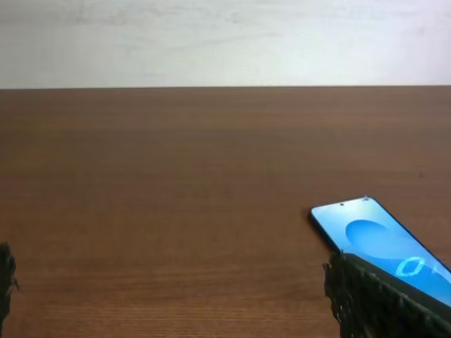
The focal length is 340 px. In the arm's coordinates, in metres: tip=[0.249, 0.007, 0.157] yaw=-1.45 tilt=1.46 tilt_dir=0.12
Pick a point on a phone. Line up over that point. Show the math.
Phone: pixel (362, 231)
Spot straight below the gripper: below the picture
Offset right in the picture ≈ 0.170 m
Offset up in the picture ≈ 0.167 m
Picture right, in the arm's axes = (cos(yaw), sin(yaw)) = (cos(-1.45), sin(-1.45)) = (0.121, -0.993)
Picture up, in the arm's axes = (-sin(yaw), cos(yaw)) = (0.993, 0.121)
Move = offset right × picture right + offset up × picture up = 0.170 × (0.121, -0.993) + 0.167 × (0.993, 0.121) = (0.186, -0.149) m
Goal = tip + move = (0.249, 0.007) + (0.186, -0.149) = (0.435, -0.142) m
Length of the move = √(0.186² + (-0.149)²) = 0.238 m
Lined up before moving (within 0.02 m)? 0.238 ≥ 0.02, so no
